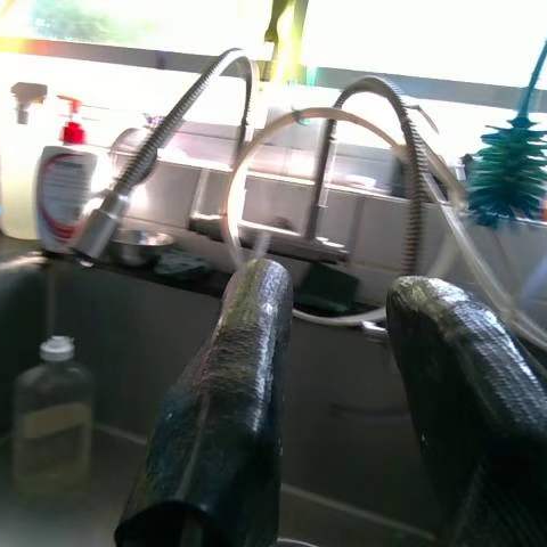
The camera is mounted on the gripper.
[request] With x growing to the right, is centre_x minus the small steel bowl at <132, 247>'s x less than zero?
(A) yes
(B) no
[reply] B
[request] Does the bottle at <54, 392> lie within pixel columns width / 2 to width?
(A) yes
(B) no
[reply] B
